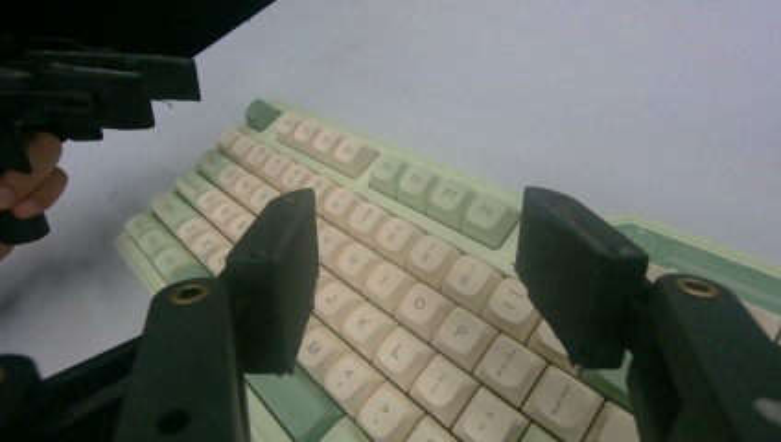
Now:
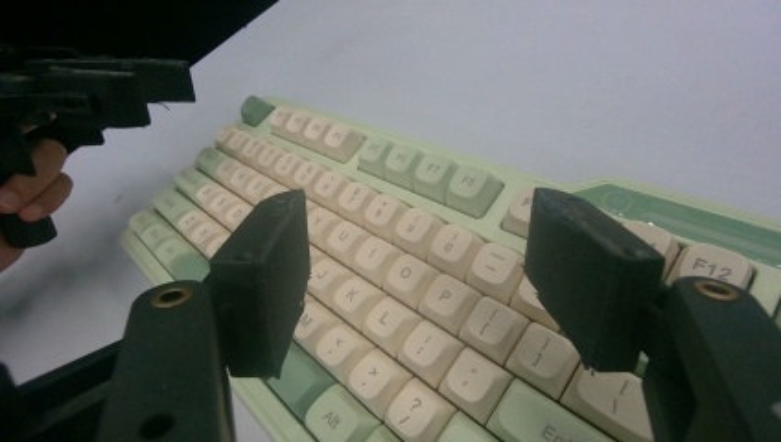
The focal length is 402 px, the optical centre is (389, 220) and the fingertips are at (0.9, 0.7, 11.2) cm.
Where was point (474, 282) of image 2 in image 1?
[490, 318]
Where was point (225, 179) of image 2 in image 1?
[229, 187]
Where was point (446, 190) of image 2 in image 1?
[463, 218]
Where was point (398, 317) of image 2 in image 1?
[412, 351]
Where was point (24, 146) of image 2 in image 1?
[21, 142]
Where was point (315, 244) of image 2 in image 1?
[324, 264]
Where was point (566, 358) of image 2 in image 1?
[587, 408]
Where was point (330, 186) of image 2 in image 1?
[341, 204]
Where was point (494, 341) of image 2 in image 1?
[512, 384]
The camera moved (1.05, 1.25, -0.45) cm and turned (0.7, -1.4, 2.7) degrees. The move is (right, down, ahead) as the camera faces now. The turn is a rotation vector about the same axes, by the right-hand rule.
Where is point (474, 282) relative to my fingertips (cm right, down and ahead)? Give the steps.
In image 1: (490, 318)
Lens distortion: small
With the camera's turn undone = (490, 318) rotated by (-0.7, 1.4, -2.7) degrees = (506, 319)
Parallax in y = 319 - 282 = 37 px
Pixels from centre = 319 - 220 = 99 px
Depth = (focal length * move down - pixels from centre * move ahead) / parallax = (402 * 1.25 - 99 * (-0.45)) / 37 = (502.5 - (-44.55)) / 37 = 547.05 / 37 = 14.8 cm
Right of the camera = (x - centre x) * depth / focal length = (474 - 389) * 14.8 / 402 = 3.1 cm
Down from the camera = (y - centre y) * depth / focal length = (282 - 220) * 14.8 / 402 = 2.3 cm
From the fingertips = (right, down, depth) - fingertips = (3.1, 2.3, 14.8) - (0.9, 0.7, 11.2) = (2.2, 1.6, 3.6) cm
Would closing now pinch that exact spot? no
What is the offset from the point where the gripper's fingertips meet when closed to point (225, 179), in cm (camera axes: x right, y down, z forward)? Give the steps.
In image 1: (229, 187)
Lens distortion: small
With the camera's turn undone = (229, 187) rotated by (-0.7, 1.4, -2.7) degrees = (239, 199)
Parallax in y = 199 - 179 = 20 px
Pixels from centre = 199 - 220 = -21 px
Depth = (focal length * move down - pixels from centre * move ahead) / parallax = (402 * 1.25 - (-21) * (-0.45)) / 20 = (502.5 - 9.45) / 20 = 493.05 / 20 = 24.7 cm
Right of the camera = (x - centre x) * depth / focal length = (225 - 389) * 24.7 / 402 = -10.1 cm
Down from the camera = (y - centre y) * depth / focal length = (179 - 220) * 24.7 / 402 = -2.5 cm
From the fingertips = (right, down, depth) - fingertips = (-10.1, -2.5, 24.7) - (0.9, 0.7, 11.2) = (-11.0, -3.2, 13.5) cm
Would closing now pinch that exact spot? no
